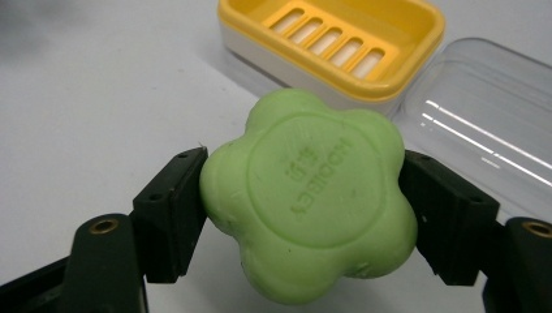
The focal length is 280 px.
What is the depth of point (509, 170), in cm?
16.0
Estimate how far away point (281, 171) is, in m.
0.07
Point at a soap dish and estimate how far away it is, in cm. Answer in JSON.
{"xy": [345, 48], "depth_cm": 20.0}
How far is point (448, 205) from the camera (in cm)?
7.0
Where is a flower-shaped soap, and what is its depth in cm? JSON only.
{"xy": [301, 194], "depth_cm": 6.9}
